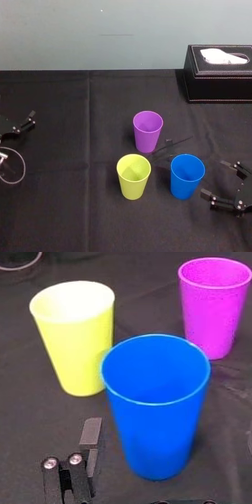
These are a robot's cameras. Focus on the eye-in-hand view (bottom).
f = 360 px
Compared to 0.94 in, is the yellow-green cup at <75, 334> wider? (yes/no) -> yes
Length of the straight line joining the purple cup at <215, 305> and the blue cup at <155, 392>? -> They're about 3.7 in apart.
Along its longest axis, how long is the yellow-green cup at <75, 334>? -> Estimated 3.8 in.
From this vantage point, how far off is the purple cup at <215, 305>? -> Roughly 11.8 in.
